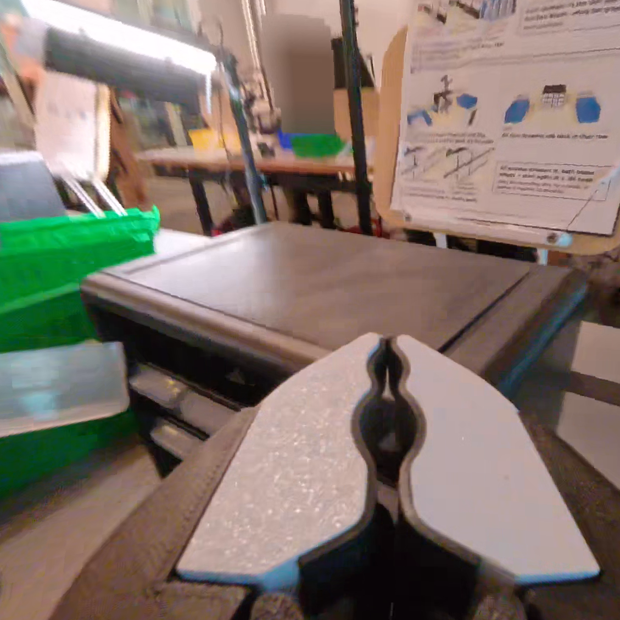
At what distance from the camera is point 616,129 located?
418 mm

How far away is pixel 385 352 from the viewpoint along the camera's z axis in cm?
11.6

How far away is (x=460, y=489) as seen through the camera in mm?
70

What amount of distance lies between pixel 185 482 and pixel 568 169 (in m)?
0.510

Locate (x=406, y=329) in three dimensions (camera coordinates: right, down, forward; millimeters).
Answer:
(44, 10, 192)

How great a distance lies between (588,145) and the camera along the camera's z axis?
43.6 cm

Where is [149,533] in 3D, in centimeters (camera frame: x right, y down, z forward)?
(-2.4, 3.6, 7.1)

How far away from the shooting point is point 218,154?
9.850 ft

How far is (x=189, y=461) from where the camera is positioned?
85mm

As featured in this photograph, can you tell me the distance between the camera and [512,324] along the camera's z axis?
7.32 inches

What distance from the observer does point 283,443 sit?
0.086 m

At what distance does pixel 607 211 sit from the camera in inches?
16.81

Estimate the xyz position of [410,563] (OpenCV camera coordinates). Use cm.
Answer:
(1.7, 4.3, 6.8)

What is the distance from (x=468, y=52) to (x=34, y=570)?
64.8 cm
